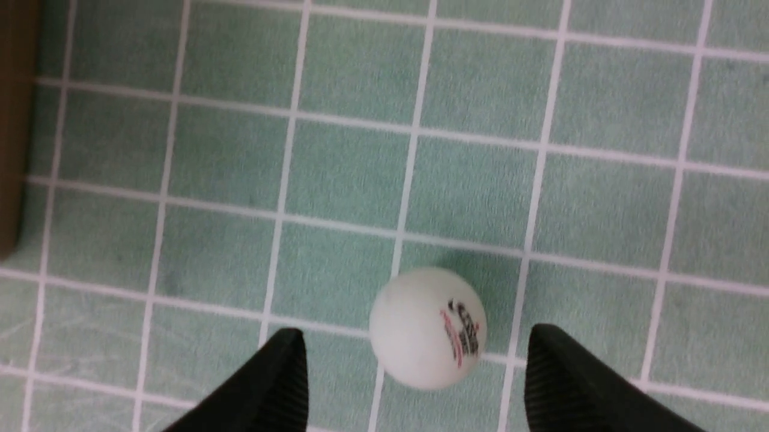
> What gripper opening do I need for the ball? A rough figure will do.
It measures about 39 mm.
